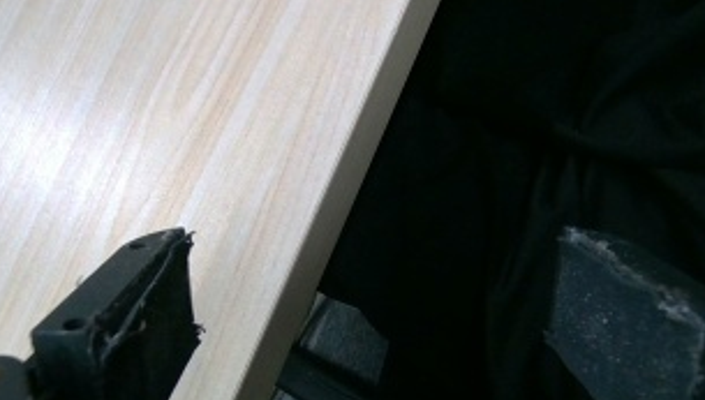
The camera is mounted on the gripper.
<question>Depth ordering question: the spot at [5, 285] in front of the spot at [63, 359] relative to the camera?
[A] Yes
[B] No</question>
<answer>B</answer>
<question>Distance of the spot at [264, 292] from camera < 90 millimeters?
[A] No
[B] Yes</question>
<answer>A</answer>
<question>Quick one: depth of the spot at [153, 276]?
[A] 80 millimeters
[B] 123 millimeters
[C] 190 millimeters</question>
<answer>A</answer>
<question>Depth check: is the spot at [223, 119] in front of the spot at [72, 371] from the camera's point of view?
[A] No
[B] Yes</question>
<answer>A</answer>
